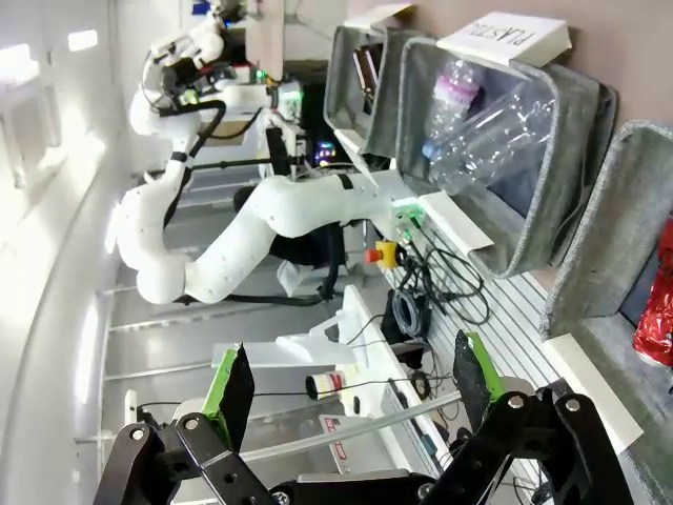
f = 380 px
I'd like to know the distance between the point at (616, 482) and the point at (18, 216). (in meters) Answer: They're about 2.824m apart.
distance from camera to the point at (13, 327) (meters)? Answer: 1.646m from the camera.
what is distance of the point at (282, 195) to the camera
(in meters) Answer: Somewhere near 0.785m.
